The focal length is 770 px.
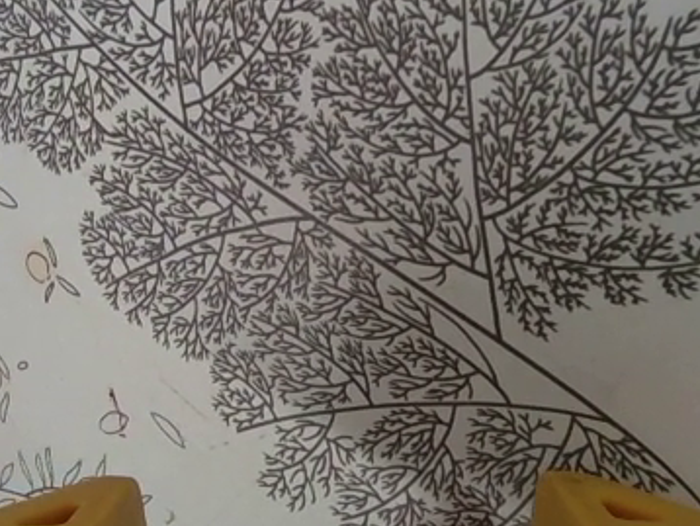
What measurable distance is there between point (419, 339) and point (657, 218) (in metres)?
0.033

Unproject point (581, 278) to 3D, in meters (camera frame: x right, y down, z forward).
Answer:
(0.026, 0.002, 0.089)

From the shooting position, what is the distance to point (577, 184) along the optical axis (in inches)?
3.39

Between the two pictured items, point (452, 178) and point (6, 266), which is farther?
point (6, 266)

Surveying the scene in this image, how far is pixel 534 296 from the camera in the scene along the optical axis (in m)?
0.092

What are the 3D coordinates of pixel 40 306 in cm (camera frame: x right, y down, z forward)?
(-5.4, 0.7, 13.3)

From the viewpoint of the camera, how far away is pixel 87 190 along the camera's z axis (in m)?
0.120

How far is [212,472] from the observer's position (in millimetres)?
124

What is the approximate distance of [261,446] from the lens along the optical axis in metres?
0.118

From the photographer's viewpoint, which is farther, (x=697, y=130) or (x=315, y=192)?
(x=315, y=192)

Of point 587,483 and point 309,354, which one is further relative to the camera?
point 309,354

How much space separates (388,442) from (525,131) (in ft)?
0.153

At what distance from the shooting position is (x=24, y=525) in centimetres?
7.8

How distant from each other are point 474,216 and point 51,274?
75 millimetres

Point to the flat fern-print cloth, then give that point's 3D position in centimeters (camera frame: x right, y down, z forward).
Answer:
(450, 118), at (1.2, -1.7, 9.1)

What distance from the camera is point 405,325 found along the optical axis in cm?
10.1

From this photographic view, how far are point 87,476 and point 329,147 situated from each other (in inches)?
3.15

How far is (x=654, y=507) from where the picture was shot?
0.270 feet
